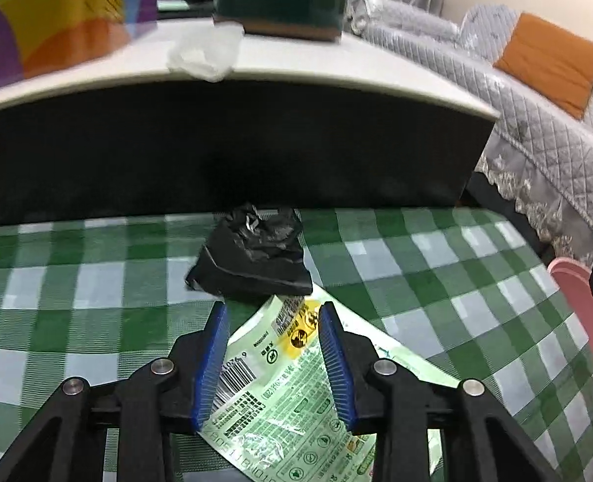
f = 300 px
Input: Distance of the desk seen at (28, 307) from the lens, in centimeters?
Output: The z-distance from the camera to the desk seen at (28, 307) is 12.3 centimeters.
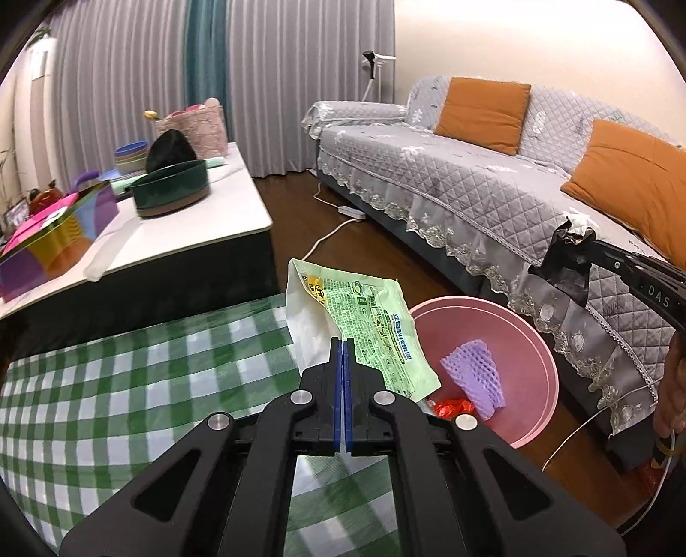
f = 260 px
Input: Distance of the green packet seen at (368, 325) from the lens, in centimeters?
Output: The z-distance from the camera to the green packet seen at (368, 325) is 17.2 centimeters.
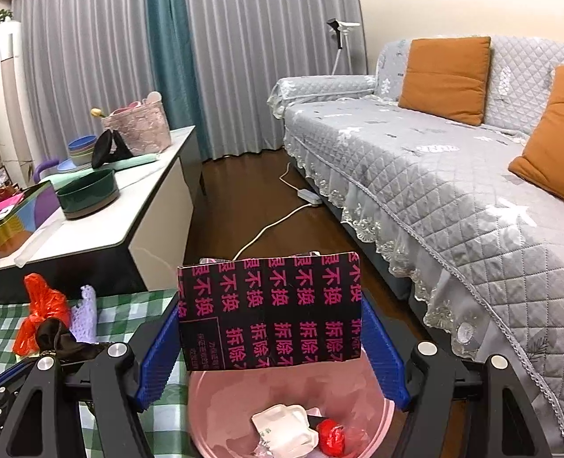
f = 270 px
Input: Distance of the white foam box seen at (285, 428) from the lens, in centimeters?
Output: The z-distance from the camera to the white foam box seen at (285, 428) is 41.4 centimeters.
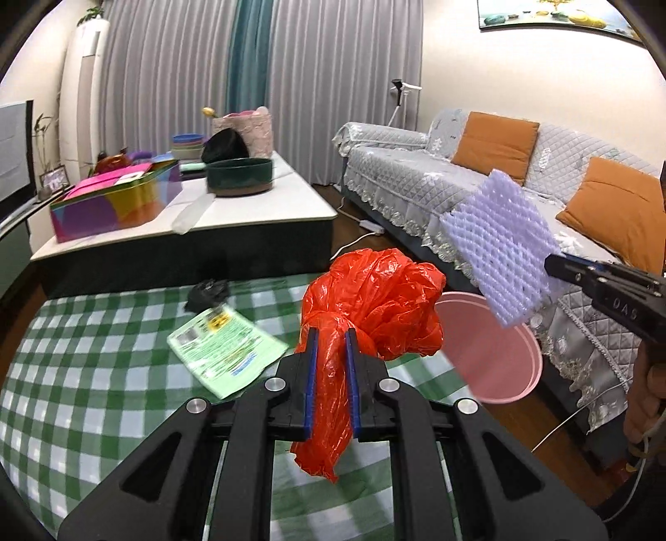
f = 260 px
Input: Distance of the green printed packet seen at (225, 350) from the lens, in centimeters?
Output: The z-distance from the camera to the green printed packet seen at (225, 350) is 27.0 centimeters.
